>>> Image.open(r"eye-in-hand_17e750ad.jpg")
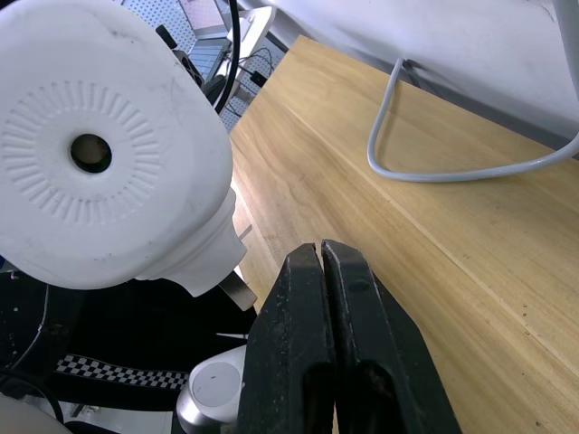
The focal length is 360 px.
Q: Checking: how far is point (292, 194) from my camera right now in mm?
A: That's 417 mm.
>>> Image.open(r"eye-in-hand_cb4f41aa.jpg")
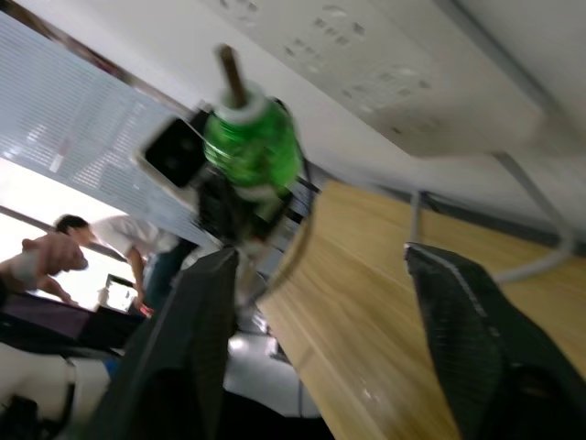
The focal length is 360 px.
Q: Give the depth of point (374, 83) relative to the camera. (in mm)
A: 181 mm.
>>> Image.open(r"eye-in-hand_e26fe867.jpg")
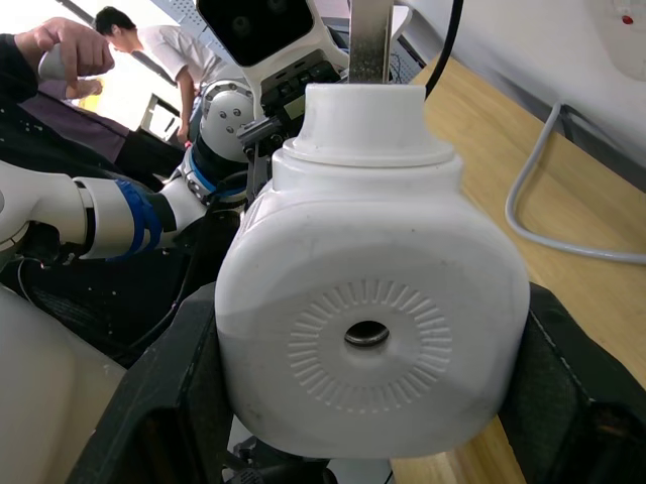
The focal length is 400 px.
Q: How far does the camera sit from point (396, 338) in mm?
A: Approximately 72 mm.
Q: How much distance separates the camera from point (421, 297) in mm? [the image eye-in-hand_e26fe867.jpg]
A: The camera is 68 mm from point (421, 297).
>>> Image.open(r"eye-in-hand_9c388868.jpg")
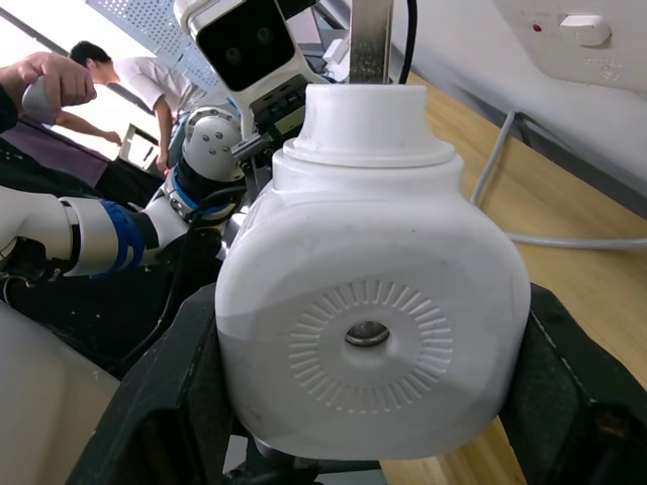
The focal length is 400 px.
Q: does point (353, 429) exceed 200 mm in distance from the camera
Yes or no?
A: no
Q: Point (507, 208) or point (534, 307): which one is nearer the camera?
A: Point (534, 307), by the look of it.
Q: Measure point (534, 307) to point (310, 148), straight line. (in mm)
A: That's roughly 52 mm.
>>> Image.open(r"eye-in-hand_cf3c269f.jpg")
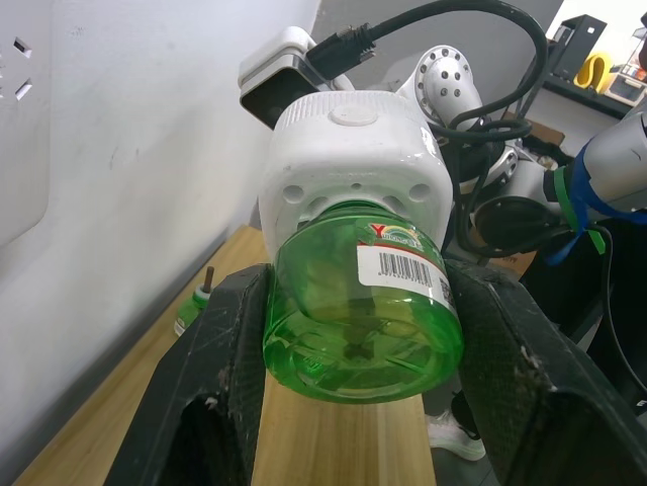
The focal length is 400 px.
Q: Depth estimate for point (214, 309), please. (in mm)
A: 72 mm from the camera.
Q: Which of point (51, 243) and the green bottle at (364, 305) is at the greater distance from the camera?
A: Looks like point (51, 243).
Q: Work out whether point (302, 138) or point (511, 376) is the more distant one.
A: Probably point (302, 138).
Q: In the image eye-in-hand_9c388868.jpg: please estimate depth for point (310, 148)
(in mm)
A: That's 71 mm.
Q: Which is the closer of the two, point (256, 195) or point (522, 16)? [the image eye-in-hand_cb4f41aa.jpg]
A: Point (522, 16), I think.
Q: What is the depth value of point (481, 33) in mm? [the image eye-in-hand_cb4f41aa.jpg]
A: Somewhere near 151 mm.
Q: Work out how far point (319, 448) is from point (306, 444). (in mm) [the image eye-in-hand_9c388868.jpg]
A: Just about 3 mm.
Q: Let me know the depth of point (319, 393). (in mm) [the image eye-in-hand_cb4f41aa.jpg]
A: Its depth is about 464 mm.
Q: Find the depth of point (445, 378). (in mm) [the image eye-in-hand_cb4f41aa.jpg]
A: Close to 81 mm.
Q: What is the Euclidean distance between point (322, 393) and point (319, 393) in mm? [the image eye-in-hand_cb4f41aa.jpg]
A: It's about 8 mm.
